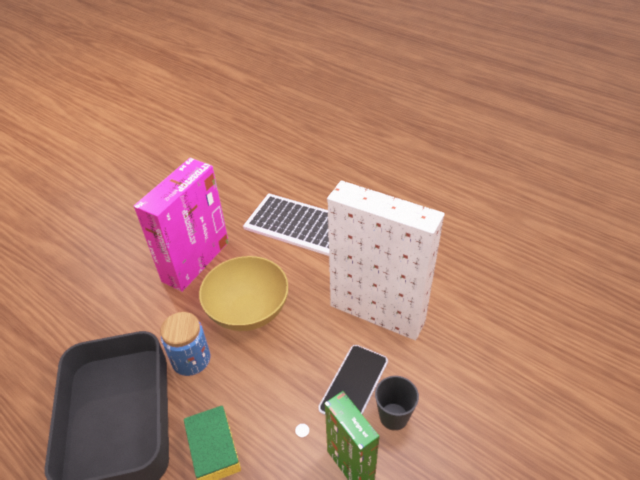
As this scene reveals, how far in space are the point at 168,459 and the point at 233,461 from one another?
0.127 metres

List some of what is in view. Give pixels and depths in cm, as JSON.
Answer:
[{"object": "bowl", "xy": [244, 293], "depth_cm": 121.5}, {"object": "bin", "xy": [110, 411], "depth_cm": 103.0}]

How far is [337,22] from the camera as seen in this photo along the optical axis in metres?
2.154

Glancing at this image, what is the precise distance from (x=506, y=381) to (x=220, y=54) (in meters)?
1.513

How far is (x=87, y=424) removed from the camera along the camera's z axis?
101.4 centimetres

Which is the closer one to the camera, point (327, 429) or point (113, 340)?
point (327, 429)

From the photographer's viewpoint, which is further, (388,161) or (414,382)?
(388,161)

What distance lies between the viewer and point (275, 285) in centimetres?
120.0

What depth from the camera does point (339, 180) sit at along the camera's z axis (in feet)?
4.866

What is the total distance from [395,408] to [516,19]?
67.42 inches

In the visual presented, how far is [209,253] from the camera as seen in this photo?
1274mm

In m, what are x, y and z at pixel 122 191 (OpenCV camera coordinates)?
(-0.527, -0.129, 1.479)

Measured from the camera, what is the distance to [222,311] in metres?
1.177

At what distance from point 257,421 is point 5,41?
6.261ft

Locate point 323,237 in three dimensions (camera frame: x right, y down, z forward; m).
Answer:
(0.008, -0.006, 1.315)

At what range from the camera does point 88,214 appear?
1.420m

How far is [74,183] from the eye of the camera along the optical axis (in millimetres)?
1510
